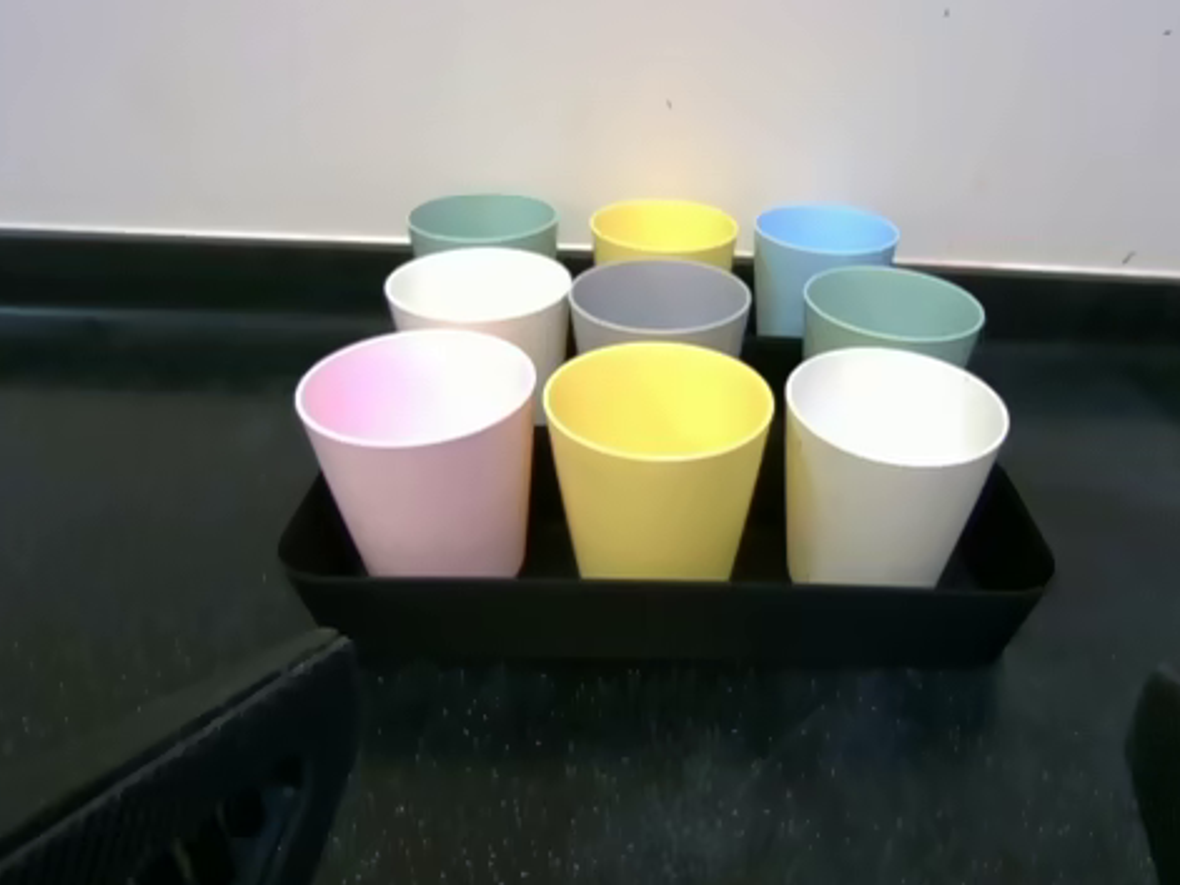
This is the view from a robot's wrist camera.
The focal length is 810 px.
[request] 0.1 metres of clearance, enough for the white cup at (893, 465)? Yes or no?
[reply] yes
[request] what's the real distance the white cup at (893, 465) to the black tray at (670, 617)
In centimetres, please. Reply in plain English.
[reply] The black tray at (670, 617) lies at a distance from the white cup at (893, 465) of about 8.8 centimetres.
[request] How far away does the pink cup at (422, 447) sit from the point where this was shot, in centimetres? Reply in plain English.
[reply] The distance between the lens and the pink cup at (422, 447) is 24.1 centimetres.
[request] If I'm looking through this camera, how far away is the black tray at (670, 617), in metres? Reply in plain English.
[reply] The z-distance from the camera to the black tray at (670, 617) is 0.265 metres.
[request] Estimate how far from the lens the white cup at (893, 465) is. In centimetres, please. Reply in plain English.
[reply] From where the picture was taken, the white cup at (893, 465) is about 23.6 centimetres away.
